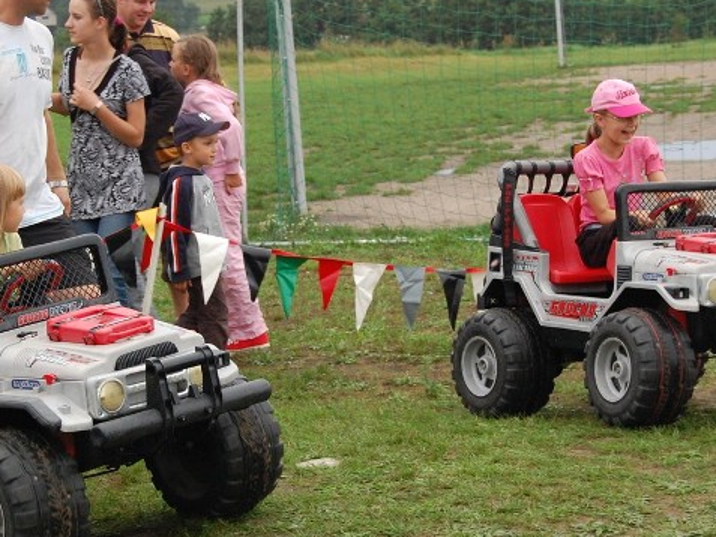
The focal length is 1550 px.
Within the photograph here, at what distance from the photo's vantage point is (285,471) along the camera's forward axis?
6.71 metres

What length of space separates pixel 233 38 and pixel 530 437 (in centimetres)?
1095

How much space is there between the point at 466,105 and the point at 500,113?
48 centimetres

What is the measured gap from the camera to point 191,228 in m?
8.31

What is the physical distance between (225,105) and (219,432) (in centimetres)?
328

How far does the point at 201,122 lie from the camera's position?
8.26 meters

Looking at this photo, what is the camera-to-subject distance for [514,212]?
772 cm

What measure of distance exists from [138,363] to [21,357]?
403mm

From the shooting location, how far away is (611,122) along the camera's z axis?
7.52m

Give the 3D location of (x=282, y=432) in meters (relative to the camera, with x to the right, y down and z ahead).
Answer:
(-0.36, 0.79, 7.47)

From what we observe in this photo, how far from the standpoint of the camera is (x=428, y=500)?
6.10 meters

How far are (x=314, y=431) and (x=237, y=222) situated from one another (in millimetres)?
1998

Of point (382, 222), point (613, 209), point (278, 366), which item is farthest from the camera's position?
point (382, 222)

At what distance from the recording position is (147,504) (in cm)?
630

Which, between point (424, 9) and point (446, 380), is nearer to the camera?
point (446, 380)

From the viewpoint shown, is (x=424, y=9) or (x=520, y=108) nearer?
(x=424, y=9)

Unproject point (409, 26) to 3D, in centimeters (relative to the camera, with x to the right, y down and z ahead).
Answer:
(52, -247, 1577)

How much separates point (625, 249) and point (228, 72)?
1416 cm

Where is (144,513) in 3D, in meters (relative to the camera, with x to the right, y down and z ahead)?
(-0.85, 0.98, 6.19)

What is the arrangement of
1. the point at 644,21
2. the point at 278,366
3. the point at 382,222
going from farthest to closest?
the point at 644,21
the point at 382,222
the point at 278,366

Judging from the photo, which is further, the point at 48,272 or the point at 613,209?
the point at 613,209

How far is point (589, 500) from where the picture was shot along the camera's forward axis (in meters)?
5.98

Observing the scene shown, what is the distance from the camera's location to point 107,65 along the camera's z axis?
811 centimetres
